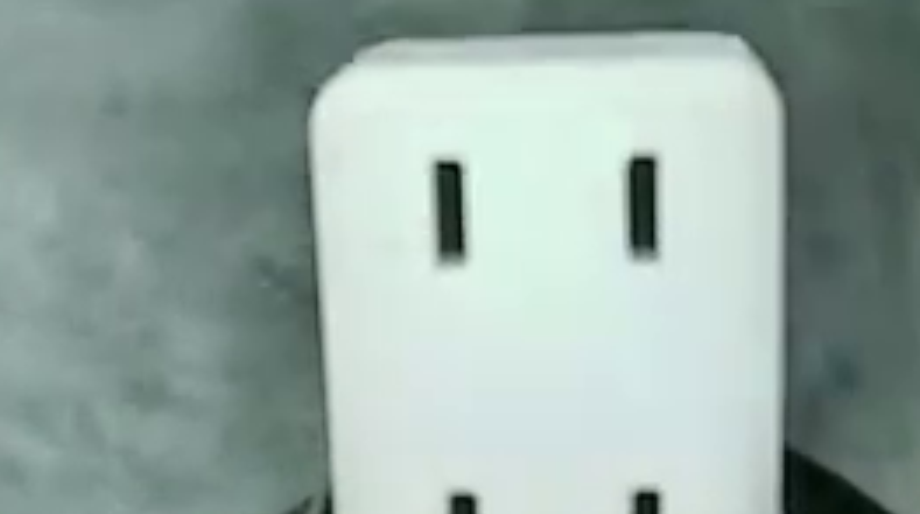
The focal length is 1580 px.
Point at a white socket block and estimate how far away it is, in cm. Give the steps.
Position in the image: (550, 215)
Edge pixels: (330, 430), (781, 430)
Size in pixels = 781 - 330 = 451 px
Real size ≈ 2.8 cm
Distance from the camera = focal length · real size / size in pixels = 1580 · 2.8 / 451 = 9.8 cm
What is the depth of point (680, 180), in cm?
9.0
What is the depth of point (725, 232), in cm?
9.0
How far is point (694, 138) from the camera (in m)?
0.09
